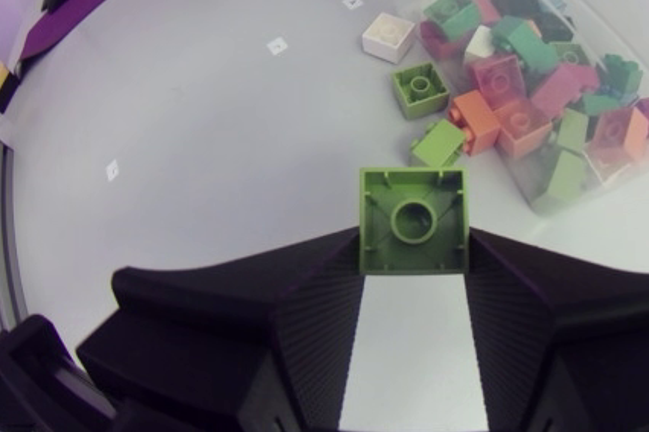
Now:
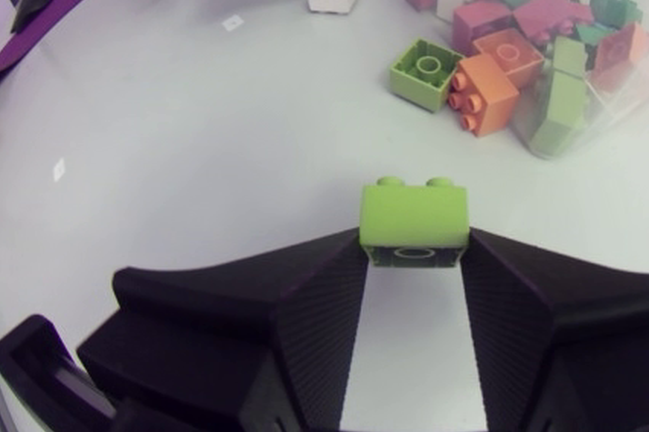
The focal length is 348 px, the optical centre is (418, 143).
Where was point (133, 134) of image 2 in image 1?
[188, 148]
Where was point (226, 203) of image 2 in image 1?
[279, 222]
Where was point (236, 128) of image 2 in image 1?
[286, 156]
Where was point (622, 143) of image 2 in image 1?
[608, 196]
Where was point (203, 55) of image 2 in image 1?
[251, 78]
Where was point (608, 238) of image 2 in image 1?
hidden
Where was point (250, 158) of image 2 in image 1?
[299, 186]
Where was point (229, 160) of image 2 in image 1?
[280, 185]
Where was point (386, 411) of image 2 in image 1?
[394, 389]
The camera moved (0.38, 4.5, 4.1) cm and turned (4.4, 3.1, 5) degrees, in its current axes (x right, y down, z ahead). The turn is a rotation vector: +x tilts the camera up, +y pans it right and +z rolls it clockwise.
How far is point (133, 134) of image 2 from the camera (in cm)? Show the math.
Match in image 1: (188, 148)
Lens distortion: too large to triangulate
Depth by eye ≈ 18.3 cm
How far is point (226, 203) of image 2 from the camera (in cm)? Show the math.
Match in image 1: (279, 222)
Lens distortion: too large to triangulate
Depth by eye ≈ 16.3 cm
